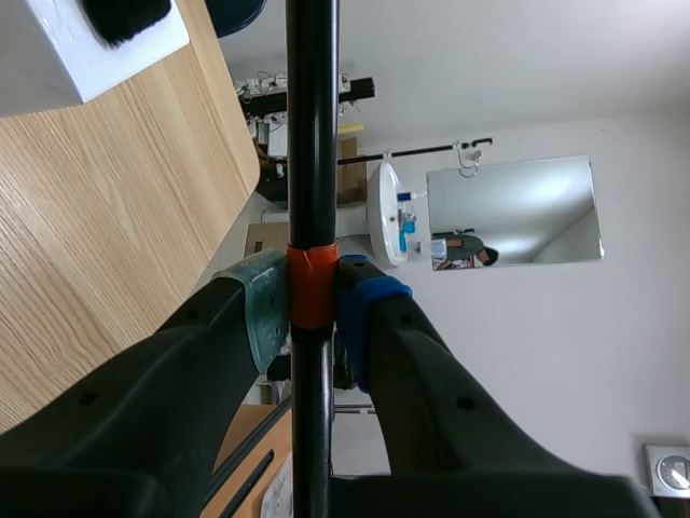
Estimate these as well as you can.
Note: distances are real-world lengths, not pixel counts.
Length of the straight line joining the spot at pixel (x=491, y=91) and the spot at pixel (x=551, y=206)? No need to be exact.
Straight line: 0.8 m.

Let me know the depth of the spot at pixel (x=644, y=158). No need to be exact.
I'd say 2.3 m.

Are the camera and the spot at pixel (x=106, y=111) less than 0.8 m apart?
Yes.

Tell me the distance from the camera to the spot at pixel (x=483, y=288). No need to be exact.
2.4 m or so.

Are the camera and the spot at pixel (x=551, y=206) more than 1 m apart?
Yes.

How far is the spot at pixel (x=607, y=253) from where the picture was taken? No need to be exact.
About 2.3 m from the camera.

